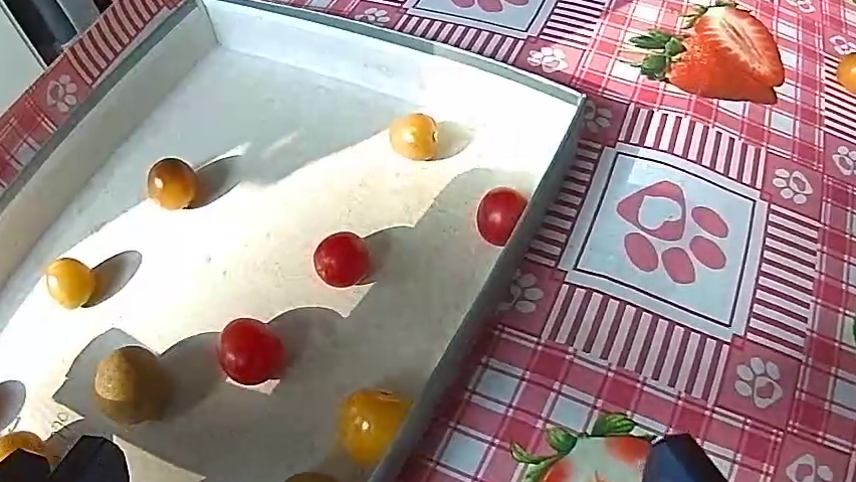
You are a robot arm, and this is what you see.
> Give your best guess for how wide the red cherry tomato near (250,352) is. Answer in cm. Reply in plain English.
2.3 centimeters
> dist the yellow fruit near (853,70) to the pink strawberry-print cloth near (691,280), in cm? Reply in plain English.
Roughly 15.8 centimeters in a straight line.
